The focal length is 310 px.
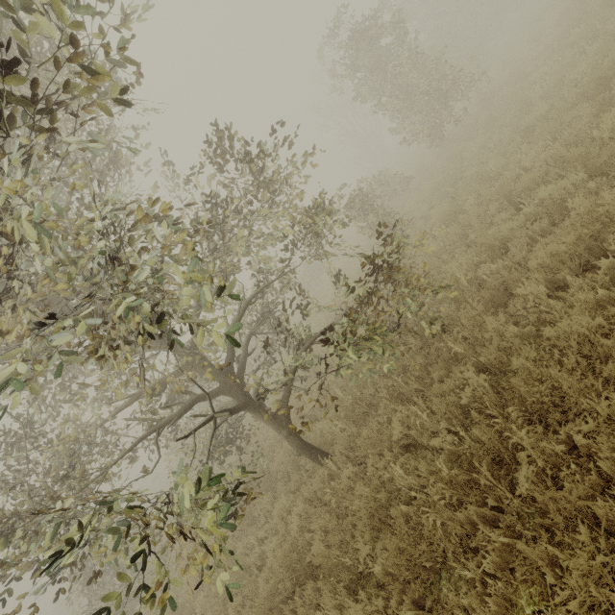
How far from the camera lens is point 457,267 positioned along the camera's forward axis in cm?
654

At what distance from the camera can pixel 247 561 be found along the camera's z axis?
6.80 metres

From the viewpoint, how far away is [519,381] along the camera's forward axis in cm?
387

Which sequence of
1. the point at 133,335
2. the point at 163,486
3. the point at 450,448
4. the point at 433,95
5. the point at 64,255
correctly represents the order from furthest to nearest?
the point at 163,486
the point at 433,95
the point at 133,335
the point at 450,448
the point at 64,255

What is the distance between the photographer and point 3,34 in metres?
4.39

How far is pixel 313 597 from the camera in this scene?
186 inches

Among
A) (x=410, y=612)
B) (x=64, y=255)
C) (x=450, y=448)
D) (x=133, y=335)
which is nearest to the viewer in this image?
(x=64, y=255)

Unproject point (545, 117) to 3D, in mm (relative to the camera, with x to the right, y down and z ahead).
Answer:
(6024, -4807, 7789)

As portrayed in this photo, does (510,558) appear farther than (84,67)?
Yes

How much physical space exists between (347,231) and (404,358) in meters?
20.1

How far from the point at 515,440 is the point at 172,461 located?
18.2m

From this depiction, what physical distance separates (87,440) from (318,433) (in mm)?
4766

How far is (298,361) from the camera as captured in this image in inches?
218

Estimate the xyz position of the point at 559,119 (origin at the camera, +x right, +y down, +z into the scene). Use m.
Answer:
(5.41, -4.03, 6.59)

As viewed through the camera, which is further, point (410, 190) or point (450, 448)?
point (410, 190)

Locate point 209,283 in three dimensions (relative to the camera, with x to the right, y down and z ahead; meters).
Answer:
(-0.64, -0.15, 2.02)

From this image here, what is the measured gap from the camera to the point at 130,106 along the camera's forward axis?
2111mm

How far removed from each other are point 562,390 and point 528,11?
24.7 metres

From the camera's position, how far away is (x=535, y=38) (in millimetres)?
12836

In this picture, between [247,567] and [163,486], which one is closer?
[247,567]

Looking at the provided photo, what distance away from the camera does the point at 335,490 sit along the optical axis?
5.35m

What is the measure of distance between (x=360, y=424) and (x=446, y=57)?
21.7 m

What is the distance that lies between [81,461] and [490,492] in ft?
20.6
